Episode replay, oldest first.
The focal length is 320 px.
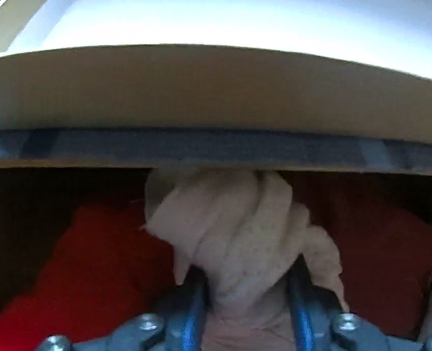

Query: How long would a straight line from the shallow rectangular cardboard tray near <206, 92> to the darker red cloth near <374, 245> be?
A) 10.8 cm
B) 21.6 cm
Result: A
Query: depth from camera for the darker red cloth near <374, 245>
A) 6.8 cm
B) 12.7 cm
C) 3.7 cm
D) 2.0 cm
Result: B
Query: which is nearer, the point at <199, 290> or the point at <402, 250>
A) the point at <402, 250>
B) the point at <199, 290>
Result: B
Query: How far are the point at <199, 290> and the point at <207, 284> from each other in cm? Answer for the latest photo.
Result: 0.6 cm.
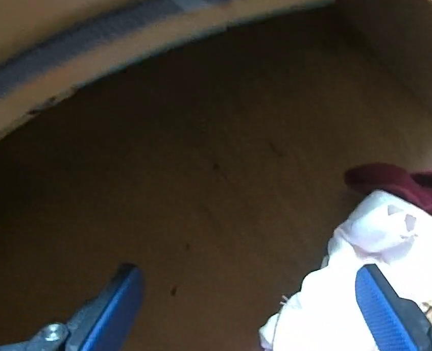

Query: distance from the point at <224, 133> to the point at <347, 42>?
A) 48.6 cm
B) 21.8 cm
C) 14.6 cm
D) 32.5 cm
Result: C
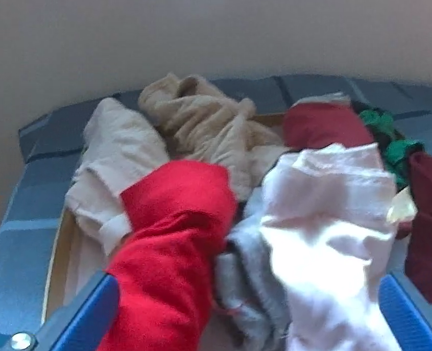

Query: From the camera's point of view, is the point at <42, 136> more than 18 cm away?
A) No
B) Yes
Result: B
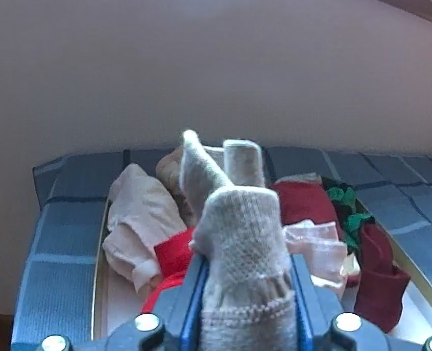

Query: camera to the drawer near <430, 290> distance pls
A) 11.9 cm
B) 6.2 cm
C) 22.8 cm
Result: C
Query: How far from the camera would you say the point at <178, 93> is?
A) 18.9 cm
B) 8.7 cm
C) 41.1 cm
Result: C
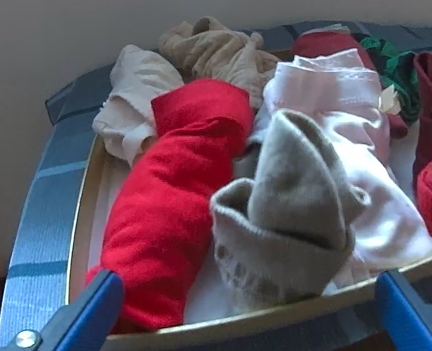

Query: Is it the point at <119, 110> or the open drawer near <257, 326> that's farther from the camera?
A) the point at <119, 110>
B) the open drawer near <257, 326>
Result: A
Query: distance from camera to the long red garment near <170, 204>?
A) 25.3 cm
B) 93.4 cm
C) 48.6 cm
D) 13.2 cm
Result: D
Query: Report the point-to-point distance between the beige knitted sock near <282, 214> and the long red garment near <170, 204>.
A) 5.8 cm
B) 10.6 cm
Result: A
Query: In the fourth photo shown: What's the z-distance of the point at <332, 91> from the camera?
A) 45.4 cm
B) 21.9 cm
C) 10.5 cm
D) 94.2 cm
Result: A
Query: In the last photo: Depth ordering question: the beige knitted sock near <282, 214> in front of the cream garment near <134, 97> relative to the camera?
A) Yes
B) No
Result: A
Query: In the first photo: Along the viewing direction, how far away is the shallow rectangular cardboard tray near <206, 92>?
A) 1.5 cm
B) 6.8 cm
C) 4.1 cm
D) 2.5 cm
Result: B
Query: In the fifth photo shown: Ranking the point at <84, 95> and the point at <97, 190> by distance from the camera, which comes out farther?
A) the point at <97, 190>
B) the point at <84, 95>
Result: B
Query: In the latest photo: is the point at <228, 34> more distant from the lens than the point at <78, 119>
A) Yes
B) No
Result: B
